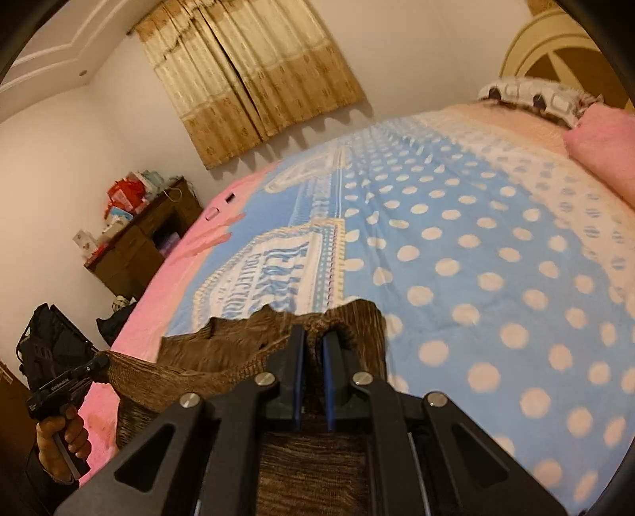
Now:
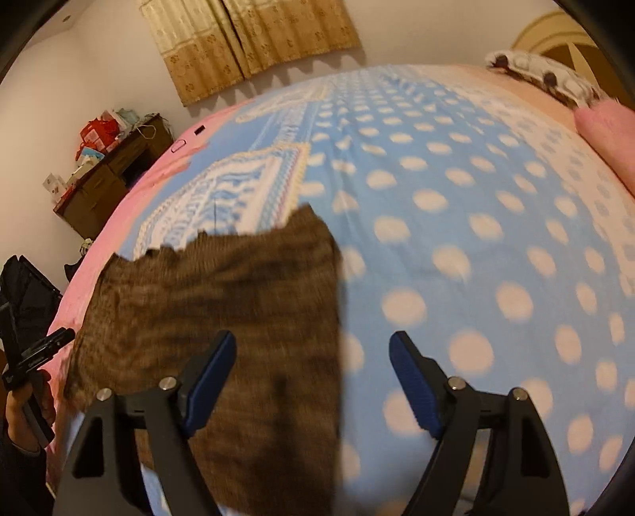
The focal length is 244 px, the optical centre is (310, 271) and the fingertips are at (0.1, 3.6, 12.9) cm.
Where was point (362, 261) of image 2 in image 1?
[400, 322]
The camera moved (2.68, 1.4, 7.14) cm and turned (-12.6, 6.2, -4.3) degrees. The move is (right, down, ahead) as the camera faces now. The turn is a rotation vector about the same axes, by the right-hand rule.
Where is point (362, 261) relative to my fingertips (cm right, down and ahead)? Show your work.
In image 1: (400, 322)
Lens distortion: too large to triangulate
Depth ≈ 19.5 cm
Right of the camera = (x - centre x) * depth / focal length = (362 - 310) * 19.5 / 244 = 4.2 cm
Down from the camera = (y - centre y) * depth / focal length = (261 - 271) * 19.5 / 244 = -0.8 cm
Offset = (right, down, depth) - fingertips = (4.2, -0.8, 19.5) - (0.1, 3.6, 12.9) = (4.1, -4.4, 6.6) cm
Would closing now pinch that exact spot? no
